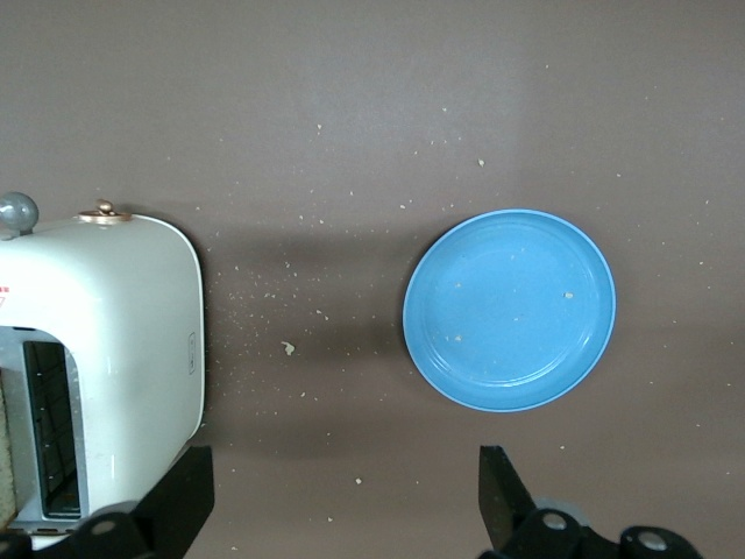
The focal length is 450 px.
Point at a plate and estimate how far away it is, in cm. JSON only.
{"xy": [510, 299], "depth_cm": 43.5}
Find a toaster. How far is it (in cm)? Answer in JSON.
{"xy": [101, 309], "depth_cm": 27.6}
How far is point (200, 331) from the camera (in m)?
0.418
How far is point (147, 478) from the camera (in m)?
0.336
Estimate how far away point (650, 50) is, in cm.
39.0
